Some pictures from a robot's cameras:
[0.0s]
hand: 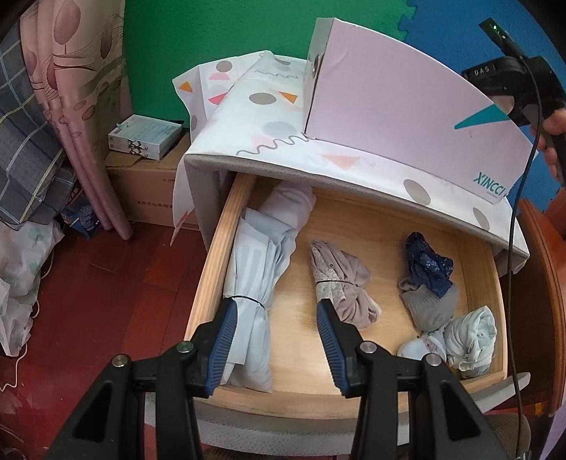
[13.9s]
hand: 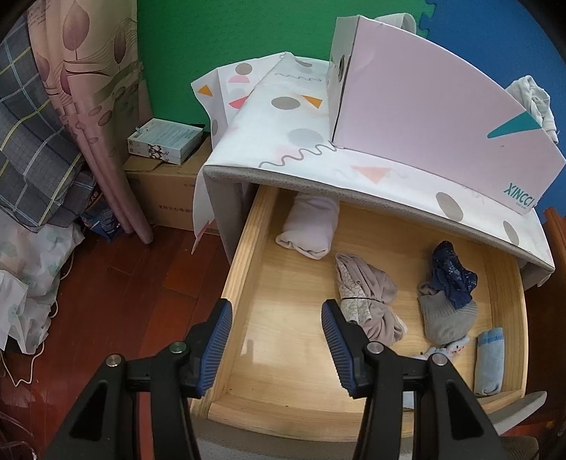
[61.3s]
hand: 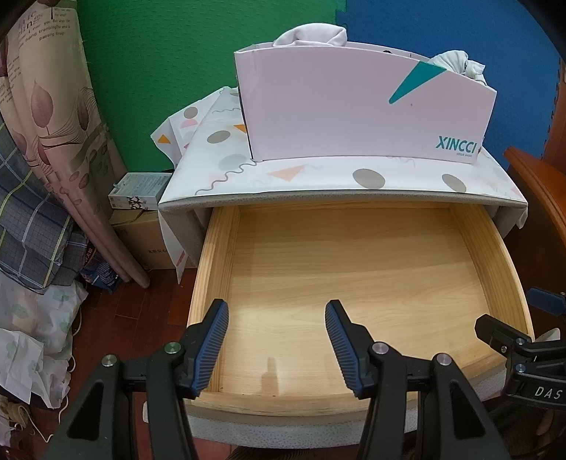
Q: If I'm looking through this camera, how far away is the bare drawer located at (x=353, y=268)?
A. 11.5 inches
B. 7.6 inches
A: A
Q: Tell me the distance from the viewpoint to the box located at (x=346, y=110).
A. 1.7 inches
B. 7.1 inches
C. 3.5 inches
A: B
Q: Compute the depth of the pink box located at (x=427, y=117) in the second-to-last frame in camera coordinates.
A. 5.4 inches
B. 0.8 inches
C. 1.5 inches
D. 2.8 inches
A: A
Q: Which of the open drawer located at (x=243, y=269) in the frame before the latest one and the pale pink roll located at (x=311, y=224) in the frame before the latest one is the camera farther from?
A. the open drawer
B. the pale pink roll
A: B
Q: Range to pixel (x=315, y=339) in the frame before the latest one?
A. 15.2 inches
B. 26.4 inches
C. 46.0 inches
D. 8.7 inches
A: D
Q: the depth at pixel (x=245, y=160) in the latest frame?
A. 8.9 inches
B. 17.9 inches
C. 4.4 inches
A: A
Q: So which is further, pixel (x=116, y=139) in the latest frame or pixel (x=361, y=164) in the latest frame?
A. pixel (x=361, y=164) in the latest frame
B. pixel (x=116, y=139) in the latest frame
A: B
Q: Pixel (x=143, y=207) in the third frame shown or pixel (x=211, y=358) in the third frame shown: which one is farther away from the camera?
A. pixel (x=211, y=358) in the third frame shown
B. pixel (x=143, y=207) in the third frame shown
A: B
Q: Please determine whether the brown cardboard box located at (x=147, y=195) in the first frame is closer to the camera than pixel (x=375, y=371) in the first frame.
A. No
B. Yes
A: A
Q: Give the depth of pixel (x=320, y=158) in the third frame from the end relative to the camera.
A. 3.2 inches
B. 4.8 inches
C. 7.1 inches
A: C
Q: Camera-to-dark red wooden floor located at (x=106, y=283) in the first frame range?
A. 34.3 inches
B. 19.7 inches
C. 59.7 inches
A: B
